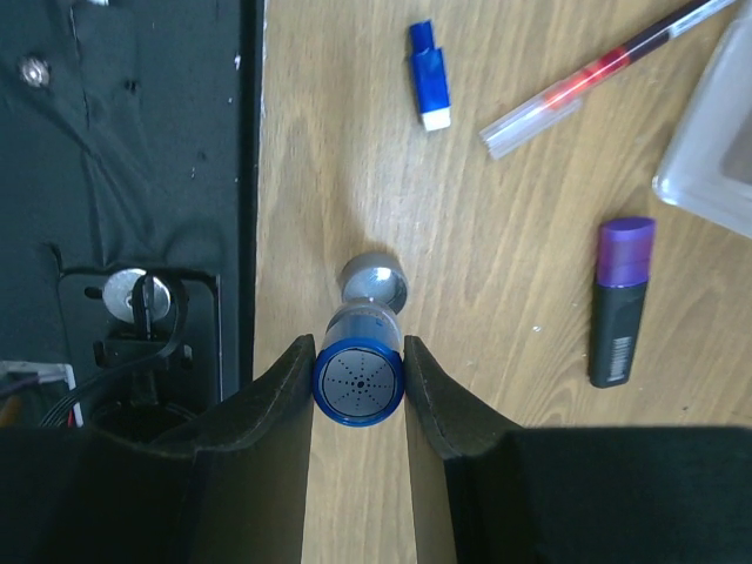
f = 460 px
To fit around the purple marker, the fingers should spread 0.025 metres.
The purple marker sits 0.226 metres from the camera.
